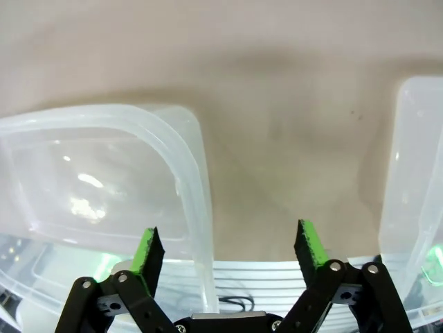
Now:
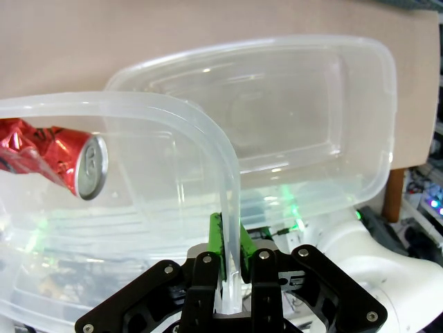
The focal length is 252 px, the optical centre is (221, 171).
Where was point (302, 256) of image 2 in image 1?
on the gripper
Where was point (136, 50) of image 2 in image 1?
[396, 20]
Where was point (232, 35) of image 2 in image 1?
out of view
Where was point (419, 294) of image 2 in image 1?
out of view
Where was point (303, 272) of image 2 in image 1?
on the gripper
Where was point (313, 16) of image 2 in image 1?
out of view
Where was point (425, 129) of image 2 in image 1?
out of view
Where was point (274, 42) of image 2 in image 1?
out of view
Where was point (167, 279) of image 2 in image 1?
on the gripper
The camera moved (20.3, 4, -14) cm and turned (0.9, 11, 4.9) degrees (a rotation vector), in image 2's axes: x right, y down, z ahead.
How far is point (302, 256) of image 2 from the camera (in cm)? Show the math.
Match in image 1: it moves with the camera, so can't triangulate
Estimated depth ≈ 10.1 cm
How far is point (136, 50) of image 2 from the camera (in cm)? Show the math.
Match in image 1: (396, 20)
Lens distortion: too large to triangulate
Estimated depth ≈ 29.0 cm
